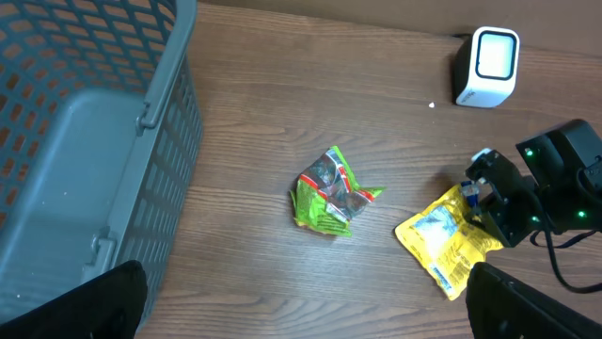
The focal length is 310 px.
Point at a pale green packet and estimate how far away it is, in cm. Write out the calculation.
Position in the image: (331, 199)
Opposite edges: (302, 173), (353, 217)
Size in the image = √((353 - 302)² + (217 - 173)²) = 67 px
Physical size ≈ 10.8 cm
Depth = focal length · physical size / size in the image = 310 · 10.8 / 67 = 50.0 cm
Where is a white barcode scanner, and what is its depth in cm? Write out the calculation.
Position in the image: (485, 65)
Opposite edges: (481, 106), (489, 27)
Size in the image = √((489 - 481)² + (106 - 27)²) = 79 px
Physical size ≈ 14.1 cm
Depth = focal length · physical size / size in the image = 310 · 14.1 / 79 = 55.3 cm
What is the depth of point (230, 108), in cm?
55.7
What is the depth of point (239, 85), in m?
0.57
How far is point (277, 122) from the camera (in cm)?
55.7
